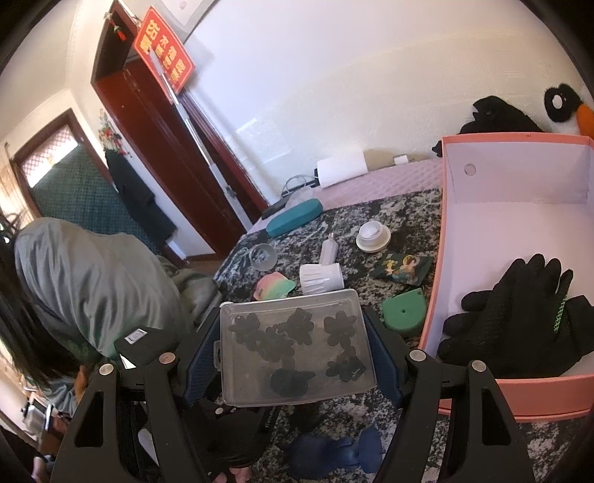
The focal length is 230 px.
1. How far back from pixel x=198, y=385 is pixel x=220, y=346 along the optical axis? Use cm.
2.5 cm
2. Which is farther away in this picture, pixel x=172, y=376 or pixel x=420, y=169?
pixel x=420, y=169
3. distance from camera to pixel x=427, y=417? Use cm.
4.4 cm
4. I need the actual distance from pixel x=420, y=169 to pixel x=254, y=240, not the on-screen one. Use cm.
49.5 cm
5. What is the distance between the camera and pixel x=159, y=129? Use cm.
125.2 cm
6. What's the depth of pixel x=254, y=240 in this frame? Use cm.
67.3 cm
